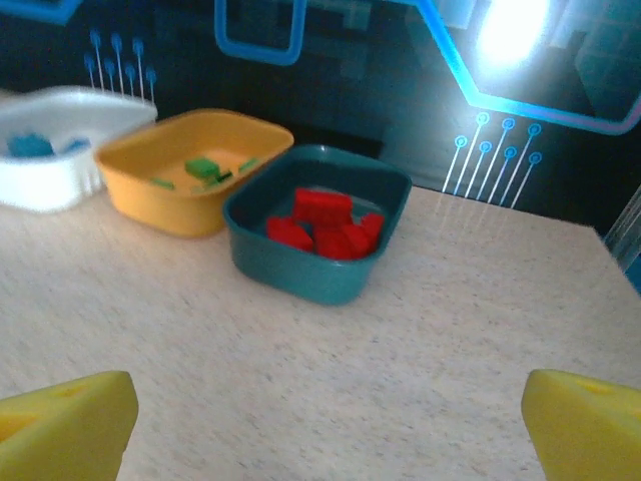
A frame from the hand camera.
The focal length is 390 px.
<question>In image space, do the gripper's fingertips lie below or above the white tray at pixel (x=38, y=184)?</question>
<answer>The gripper's fingertips appear below the white tray at pixel (x=38, y=184) in the photo.</answer>
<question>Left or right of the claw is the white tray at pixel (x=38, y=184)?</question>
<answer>It's left for the white tray at pixel (x=38, y=184).</answer>
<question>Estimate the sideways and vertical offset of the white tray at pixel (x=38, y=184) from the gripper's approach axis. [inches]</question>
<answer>The alignment correction needed for the white tray at pixel (x=38, y=184) in the tool frame is 12.0 inches to the left and 2.1 inches down.</answer>
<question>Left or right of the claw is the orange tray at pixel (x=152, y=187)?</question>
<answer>It's left for the orange tray at pixel (x=152, y=187).</answer>
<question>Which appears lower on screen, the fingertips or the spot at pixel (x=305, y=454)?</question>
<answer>The spot at pixel (x=305, y=454) is lower in the frame.</answer>
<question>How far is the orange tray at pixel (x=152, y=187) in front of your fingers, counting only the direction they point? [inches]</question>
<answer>About 12.2 inches along the axis.</answer>
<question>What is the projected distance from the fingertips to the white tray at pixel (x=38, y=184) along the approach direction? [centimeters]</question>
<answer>32.7 centimeters from the fingertips.</answer>
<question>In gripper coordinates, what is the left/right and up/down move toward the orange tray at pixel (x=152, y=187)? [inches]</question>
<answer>Move the gripper 6.9 inches to the left and 2.0 inches down.</answer>
